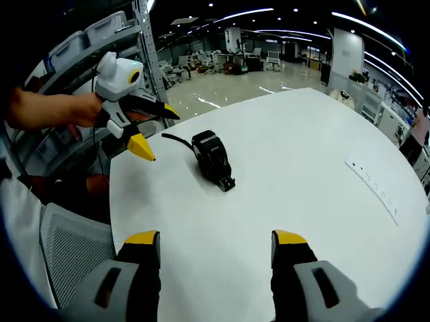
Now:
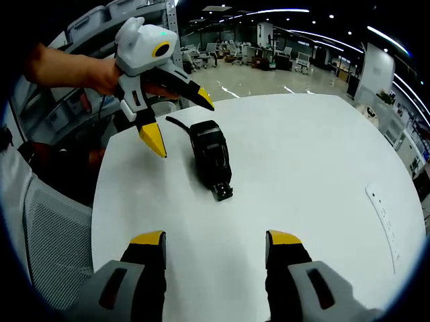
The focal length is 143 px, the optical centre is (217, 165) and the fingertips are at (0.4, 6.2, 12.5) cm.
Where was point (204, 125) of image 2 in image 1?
[204, 134]
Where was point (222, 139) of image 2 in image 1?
[220, 143]
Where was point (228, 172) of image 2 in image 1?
[228, 167]
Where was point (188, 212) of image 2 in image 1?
[202, 205]
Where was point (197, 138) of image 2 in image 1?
[201, 145]
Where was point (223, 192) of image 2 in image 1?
[228, 183]
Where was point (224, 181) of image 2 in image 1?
[226, 175]
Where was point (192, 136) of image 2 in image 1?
[195, 144]
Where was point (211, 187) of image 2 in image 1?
[217, 182]
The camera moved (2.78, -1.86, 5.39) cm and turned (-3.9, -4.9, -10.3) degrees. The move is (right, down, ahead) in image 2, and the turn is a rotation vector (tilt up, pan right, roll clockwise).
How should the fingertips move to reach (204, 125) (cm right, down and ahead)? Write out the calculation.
Match in image 1: (204, 134)
Lens distortion: small
Without the rotation = (204, 134) rotated by (3.9, 4.9, 10.3) degrees = (223, 123)
Disparity in x = 223 - 204 = 19 px
Pixels from centre = 223 - 217 = 6 px
Depth = (focal length * move right - pixels from centre * move ahead) / disparity = (143 * 2.78 - 6 * 5.39) / 19 = (397.54 - 32.34) / 19 = 365.2 / 19 = 19.2 cm
Right of the camera ≈ -1.8 cm
Down from the camera ≈ -5.7 cm
From the fingertips = (right, down, depth) - fingertips = (-1.8, -5.7, 19.2) - (0.4, 6.2, 12.5) = (-2.2, -11.9, 6.7) cm
Between the fingers? no
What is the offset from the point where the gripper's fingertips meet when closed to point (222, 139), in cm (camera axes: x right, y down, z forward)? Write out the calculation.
Match in image 1: (220, 143)
Lens distortion: small
Without the rotation = (220, 143) rotated by (3.9, 4.9, 10.3) degrees = (237, 135)
Disparity in x = 237 - 222 = 15 px
Pixels from centre = 237 - 217 = 20 px
Depth = (focal length * move right - pixels from centre * move ahead) / disparity = (143 * 2.78 - 20 * 5.39) / 15 = (397.54 - 107.8) / 15 = 289.74 / 15 = 19.3 cm
Right of the camera = (x - centre x) * depth / focal length = (222 - 217) * 19.3 / 143 = 0.7 cm
Down from the camera = (y - centre y) * depth / focal length = (139 - 165) * 19.3 / 143 = -3.5 cm
From the fingertips = (right, down, depth) - fingertips = (0.7, -3.5, 19.3) - (0.4, 6.2, 12.5) = (0.3, -9.7, 6.8) cm
Between the fingers? no
